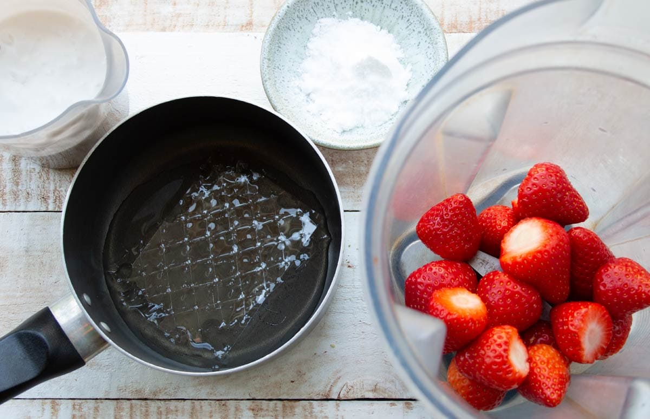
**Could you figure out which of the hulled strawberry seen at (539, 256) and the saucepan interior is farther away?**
saucepan interior

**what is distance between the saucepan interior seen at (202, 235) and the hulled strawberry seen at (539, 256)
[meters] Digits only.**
0.192

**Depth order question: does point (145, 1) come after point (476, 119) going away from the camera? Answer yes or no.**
Yes.

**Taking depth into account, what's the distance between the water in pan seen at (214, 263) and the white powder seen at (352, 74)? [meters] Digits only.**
0.137

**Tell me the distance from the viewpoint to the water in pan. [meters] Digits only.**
0.506

